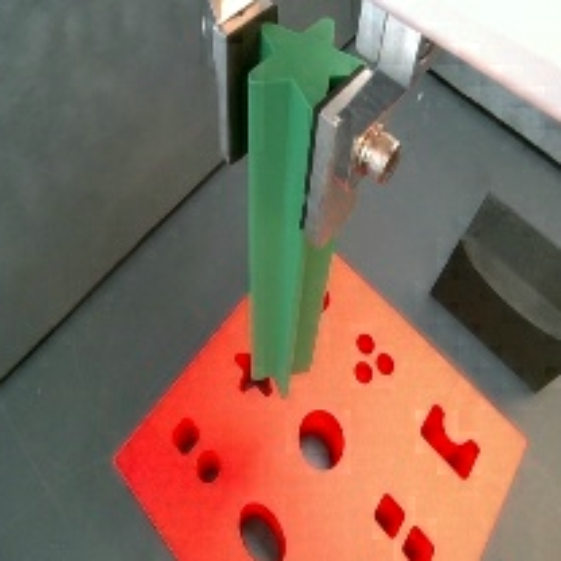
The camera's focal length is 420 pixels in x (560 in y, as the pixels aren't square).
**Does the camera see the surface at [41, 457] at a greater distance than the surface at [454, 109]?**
no

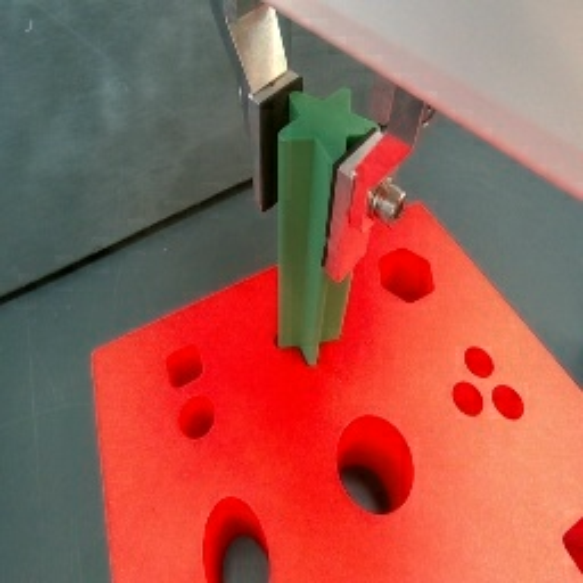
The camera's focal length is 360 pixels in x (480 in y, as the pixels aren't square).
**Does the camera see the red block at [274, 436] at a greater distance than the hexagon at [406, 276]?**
no

